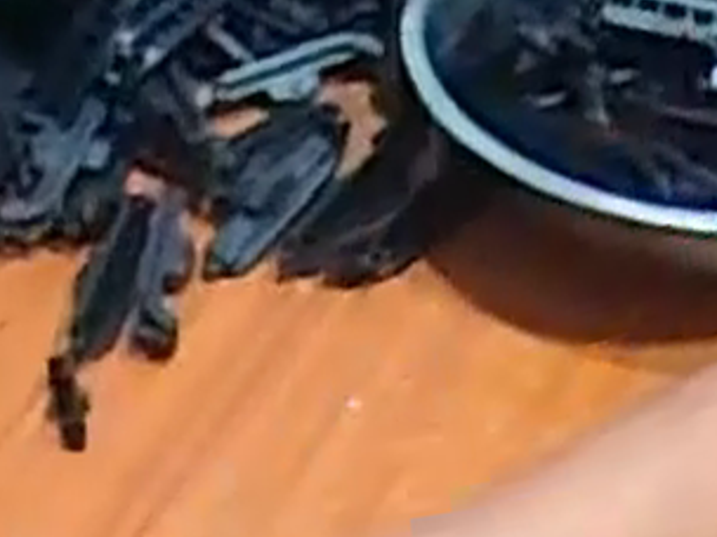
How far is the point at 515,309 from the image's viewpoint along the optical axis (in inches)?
23.33

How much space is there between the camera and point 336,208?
1.981ft

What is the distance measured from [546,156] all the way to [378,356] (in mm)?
84

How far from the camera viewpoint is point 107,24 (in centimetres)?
64.4

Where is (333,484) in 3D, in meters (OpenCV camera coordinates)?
(-0.007, 0.064, 0.525)

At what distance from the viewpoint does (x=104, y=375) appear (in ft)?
1.83

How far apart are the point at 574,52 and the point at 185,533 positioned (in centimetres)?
20.6

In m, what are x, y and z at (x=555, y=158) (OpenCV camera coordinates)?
(0.062, -0.034, 0.554)

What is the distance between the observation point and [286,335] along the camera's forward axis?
0.58 m

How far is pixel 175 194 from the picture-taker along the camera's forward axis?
61.4 cm

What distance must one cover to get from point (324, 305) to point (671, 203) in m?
0.12

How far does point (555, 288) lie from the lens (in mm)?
599

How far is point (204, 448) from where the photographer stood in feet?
1.77

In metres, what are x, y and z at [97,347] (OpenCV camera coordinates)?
(-0.082, 0.025, 0.563)

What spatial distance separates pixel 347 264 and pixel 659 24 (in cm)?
13.3

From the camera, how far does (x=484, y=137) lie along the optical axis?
55.4cm
